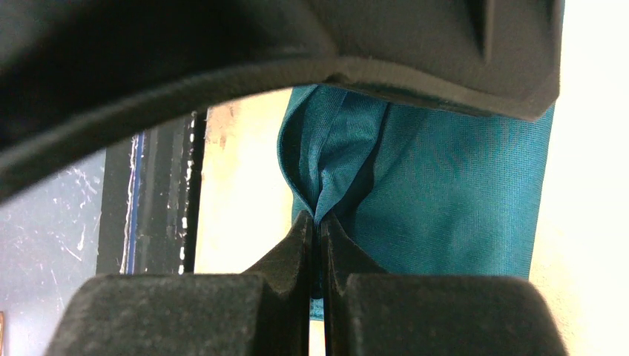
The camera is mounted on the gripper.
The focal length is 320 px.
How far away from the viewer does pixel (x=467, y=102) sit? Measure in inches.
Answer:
Looks like 2.6 in.
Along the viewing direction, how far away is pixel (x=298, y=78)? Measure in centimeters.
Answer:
About 4.1 cm from the camera.
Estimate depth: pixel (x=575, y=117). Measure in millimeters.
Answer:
106 mm.
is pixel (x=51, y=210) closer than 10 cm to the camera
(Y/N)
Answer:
N
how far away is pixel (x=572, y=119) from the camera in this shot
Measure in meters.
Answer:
Roughly 0.106 m.
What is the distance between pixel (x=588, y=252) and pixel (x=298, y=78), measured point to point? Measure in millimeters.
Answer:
It's about 114 mm.
